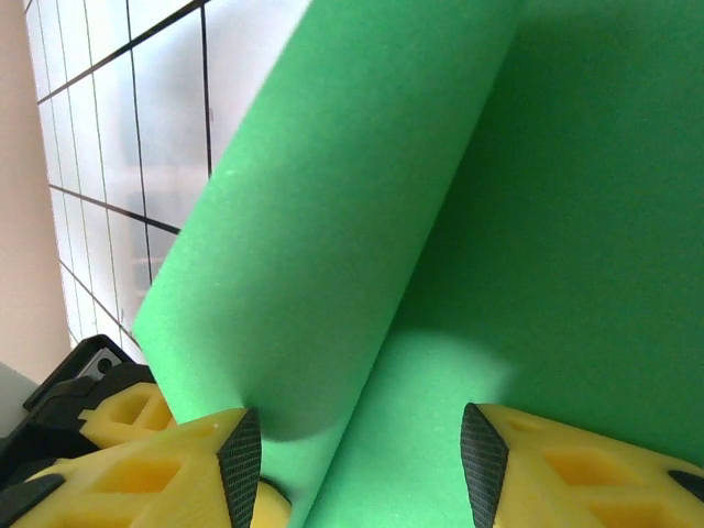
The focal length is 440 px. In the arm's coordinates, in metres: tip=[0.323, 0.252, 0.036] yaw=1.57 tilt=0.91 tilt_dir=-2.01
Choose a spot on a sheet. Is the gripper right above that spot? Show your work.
Sheet: pixel (528, 198)
Where the gripper would land: (433, 397)
Error right in the image ≈ 0.024 m
Error up in the image ≈ 0.048 m
Image right, in the arm's axes = (cos(yaw), sin(yaw)) = (cos(1.57), sin(1.57)) = (0.001, 1.000)
Image up, in the arm's axes = (-sin(yaw), cos(yaw)) = (-1.000, 0.001)
Move = error right × image right + error up × image up = 0.024 × (0.001, 1.000) + 0.048 × (-1.000, 0.001) = (-0.048, 0.024) m
New position = tip + move = (0.323, 0.252) + (-0.048, 0.024) = (0.275, 0.276) m
Distance to move = √((-0.048)² + 0.024²) = 0.054 m
Lined up (within 0.02 m)? 0.054 ≥ 0.02, so no
